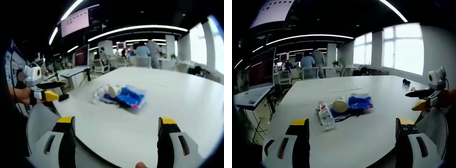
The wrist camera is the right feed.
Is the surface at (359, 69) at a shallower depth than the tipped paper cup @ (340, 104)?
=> Nope
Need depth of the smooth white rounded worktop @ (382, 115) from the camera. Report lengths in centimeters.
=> 33.7 cm
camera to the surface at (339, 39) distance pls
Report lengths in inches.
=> 193.9 in
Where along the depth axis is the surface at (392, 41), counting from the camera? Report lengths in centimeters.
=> 215.5 cm
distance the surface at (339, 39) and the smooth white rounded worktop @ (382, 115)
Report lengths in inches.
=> 226.9 in
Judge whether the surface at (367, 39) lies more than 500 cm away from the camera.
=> Nope
